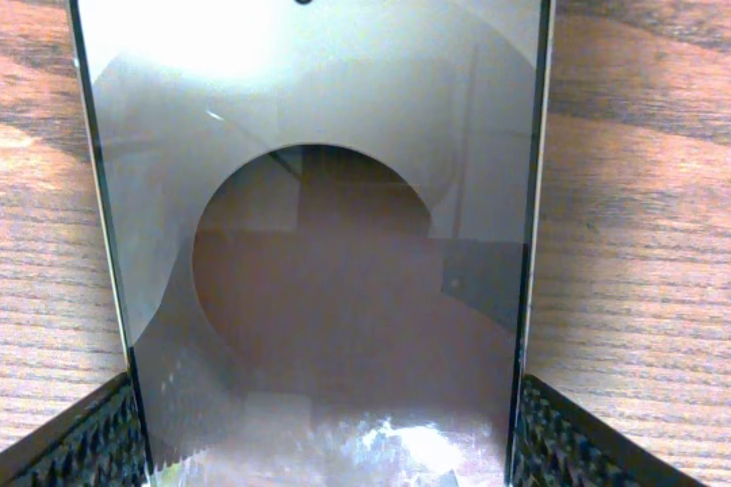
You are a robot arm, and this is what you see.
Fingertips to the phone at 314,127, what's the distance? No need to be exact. 6 centimeters.
